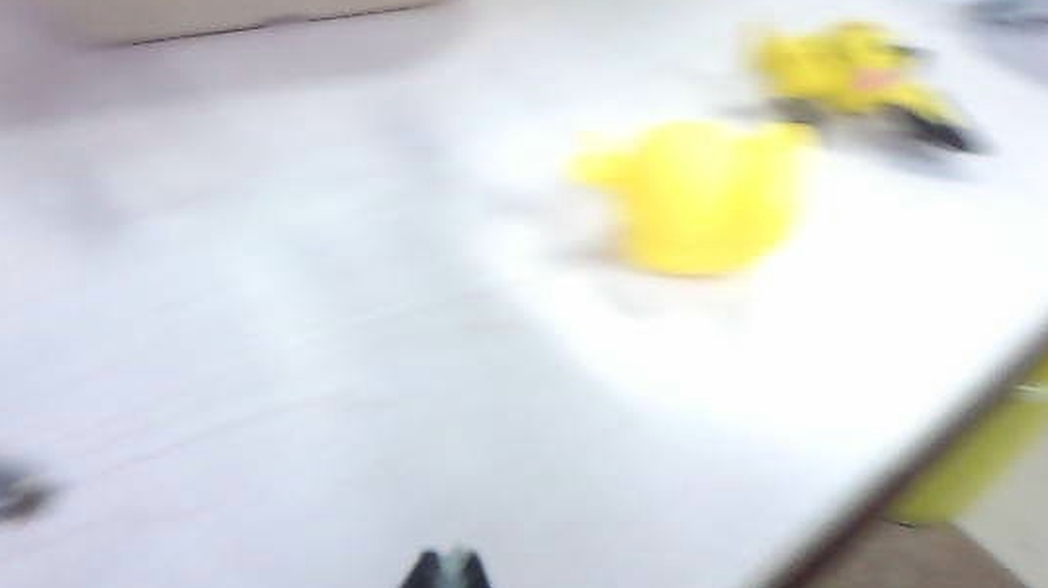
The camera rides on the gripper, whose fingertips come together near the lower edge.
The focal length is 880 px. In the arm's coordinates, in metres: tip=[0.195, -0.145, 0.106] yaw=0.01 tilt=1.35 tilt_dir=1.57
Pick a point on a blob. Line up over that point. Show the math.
Blob: at (700, 196)
Spot straight below the gripper: below the image
Gap right in the image ~ 0.050 m
Gap up in the image ~ 0.130 m
Image right, in the arm's axes = (cos(yaw), sin(yaw)) = (cos(0.01), sin(0.01)) = (1.000, 0.010)
Image up, in the arm's axes = (-sin(yaw), cos(yaw)) = (-0.010, 1.000)
Move = gap right * image right + gap up * image up = 0.050 * (1.000, 0.010) + 0.130 * (-0.010, 1.000) = (0.049, 0.131) m
Target = tip + move = (0.195, -0.145) + (0.049, 0.131) = (0.244, -0.014) m
Distance to move = sqrt(0.049**2 + 0.131**2) = 0.140 m
Lined up to begin with (within 0.02 m)? 0.140 >= 0.02, so no
